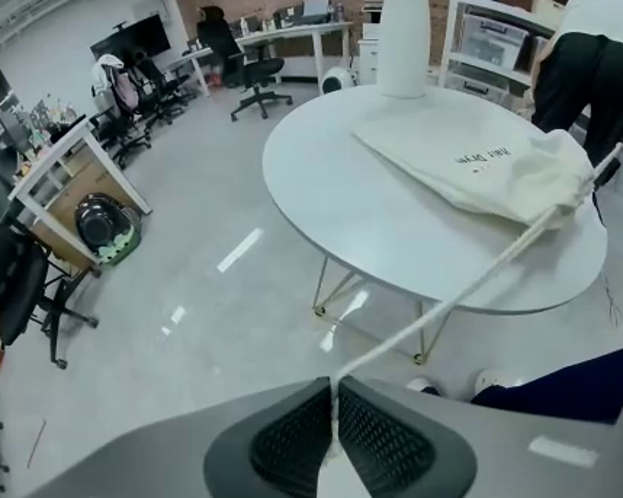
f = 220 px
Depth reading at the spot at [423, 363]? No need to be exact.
about 64 cm
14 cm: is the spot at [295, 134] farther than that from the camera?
yes
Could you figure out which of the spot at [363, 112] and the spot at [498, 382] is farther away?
the spot at [498, 382]
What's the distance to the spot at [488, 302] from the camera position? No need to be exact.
about 12 cm
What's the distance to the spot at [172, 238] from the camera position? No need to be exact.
about 121 cm
